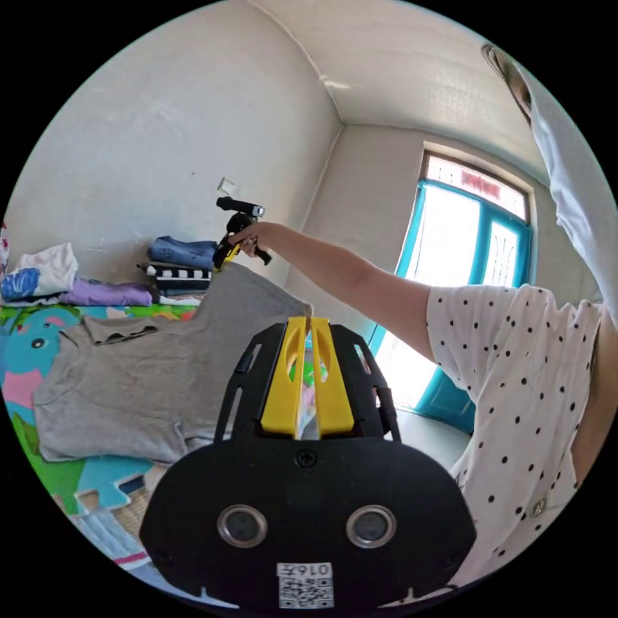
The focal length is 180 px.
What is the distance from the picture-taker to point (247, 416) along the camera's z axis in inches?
2.43

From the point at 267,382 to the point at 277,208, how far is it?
72.24 inches

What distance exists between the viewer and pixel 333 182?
70.23 inches

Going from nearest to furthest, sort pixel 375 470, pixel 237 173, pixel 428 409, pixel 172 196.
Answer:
1. pixel 375 470
2. pixel 172 196
3. pixel 237 173
4. pixel 428 409

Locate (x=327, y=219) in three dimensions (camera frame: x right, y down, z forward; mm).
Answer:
(163, -1060, 1855)

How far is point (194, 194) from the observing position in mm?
874

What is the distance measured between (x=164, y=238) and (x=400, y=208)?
197.0 centimetres

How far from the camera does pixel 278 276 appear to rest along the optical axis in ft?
6.298

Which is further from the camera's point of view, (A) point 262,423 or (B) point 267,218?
(B) point 267,218

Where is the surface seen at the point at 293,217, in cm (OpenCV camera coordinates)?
(-20.8, -104.7, 177.3)

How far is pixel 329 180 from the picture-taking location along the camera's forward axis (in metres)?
1.802

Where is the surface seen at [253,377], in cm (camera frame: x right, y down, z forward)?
(-2.7, 2.8, 7.7)

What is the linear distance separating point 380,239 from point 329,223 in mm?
592

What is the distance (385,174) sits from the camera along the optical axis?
1510 millimetres

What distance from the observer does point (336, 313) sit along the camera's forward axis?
1.880 metres

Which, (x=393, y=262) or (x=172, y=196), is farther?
(x=393, y=262)

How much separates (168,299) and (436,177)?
2664mm

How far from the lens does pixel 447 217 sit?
1.468 m

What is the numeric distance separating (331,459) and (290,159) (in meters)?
2.057

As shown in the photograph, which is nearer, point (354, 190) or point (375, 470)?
point (375, 470)

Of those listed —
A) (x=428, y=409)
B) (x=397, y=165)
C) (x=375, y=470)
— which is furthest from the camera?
(x=428, y=409)

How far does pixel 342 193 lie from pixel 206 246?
5.208ft

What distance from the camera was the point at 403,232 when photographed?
1.516 m
